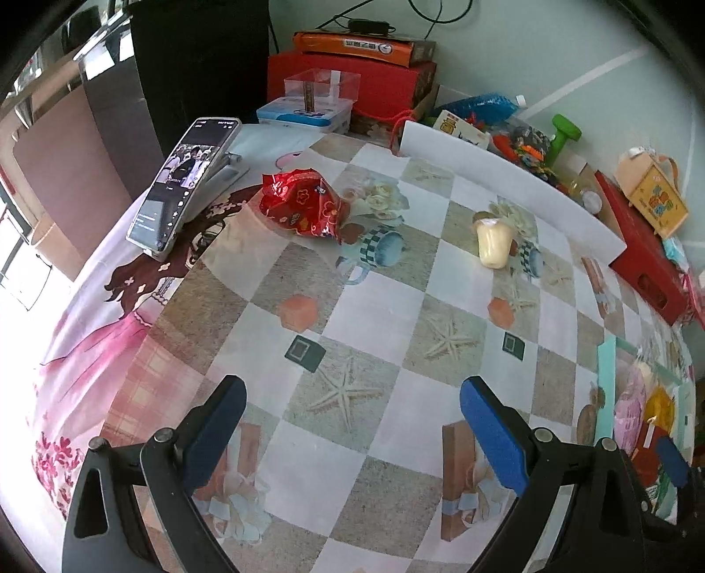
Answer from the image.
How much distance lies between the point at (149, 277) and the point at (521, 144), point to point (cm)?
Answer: 65.5
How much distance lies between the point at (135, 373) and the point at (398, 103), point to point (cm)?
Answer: 50.9
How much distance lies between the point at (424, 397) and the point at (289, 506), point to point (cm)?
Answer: 12.0
